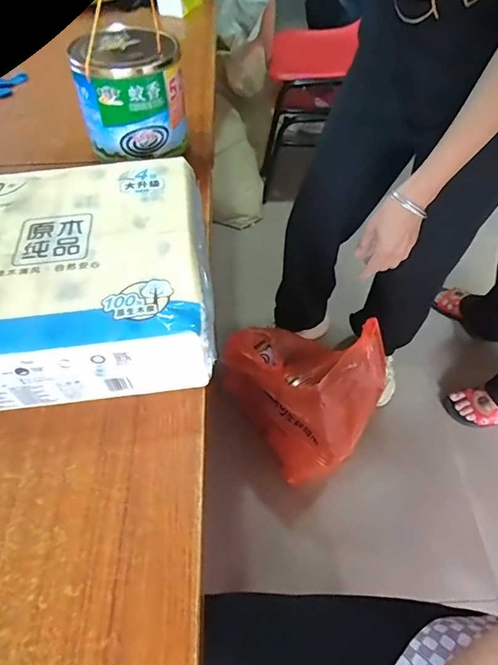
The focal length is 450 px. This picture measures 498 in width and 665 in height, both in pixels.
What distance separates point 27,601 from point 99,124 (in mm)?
558

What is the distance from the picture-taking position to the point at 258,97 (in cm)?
134.6

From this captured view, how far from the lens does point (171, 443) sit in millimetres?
408

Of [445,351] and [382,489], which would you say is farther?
[445,351]

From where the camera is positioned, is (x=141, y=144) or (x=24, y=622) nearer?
(x=24, y=622)

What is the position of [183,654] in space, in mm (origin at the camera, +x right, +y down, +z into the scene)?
(-46, 226, 313)

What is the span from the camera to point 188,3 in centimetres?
101.8

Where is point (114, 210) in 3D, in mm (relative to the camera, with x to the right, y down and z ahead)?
(-142, -129, 474)

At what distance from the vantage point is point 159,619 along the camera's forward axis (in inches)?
12.83

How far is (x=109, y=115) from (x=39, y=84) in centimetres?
33.5

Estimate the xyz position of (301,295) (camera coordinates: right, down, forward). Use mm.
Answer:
(123, -88, 1052)

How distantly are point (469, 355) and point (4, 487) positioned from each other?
3.668ft

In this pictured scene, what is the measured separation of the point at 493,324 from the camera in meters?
1.124

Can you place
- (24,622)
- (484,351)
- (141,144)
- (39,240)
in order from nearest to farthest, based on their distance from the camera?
1. (24,622)
2. (39,240)
3. (141,144)
4. (484,351)

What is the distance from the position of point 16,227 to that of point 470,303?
1.071 metres

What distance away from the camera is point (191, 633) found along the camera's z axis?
1.054 feet

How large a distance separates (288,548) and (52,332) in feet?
2.270

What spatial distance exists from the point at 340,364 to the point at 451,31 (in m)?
0.439

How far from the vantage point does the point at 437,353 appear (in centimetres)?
118.8

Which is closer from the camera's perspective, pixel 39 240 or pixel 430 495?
pixel 39 240

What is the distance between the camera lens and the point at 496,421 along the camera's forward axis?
3.309 feet

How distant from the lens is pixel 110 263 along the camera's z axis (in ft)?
1.398

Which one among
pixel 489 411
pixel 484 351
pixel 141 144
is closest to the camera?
pixel 141 144
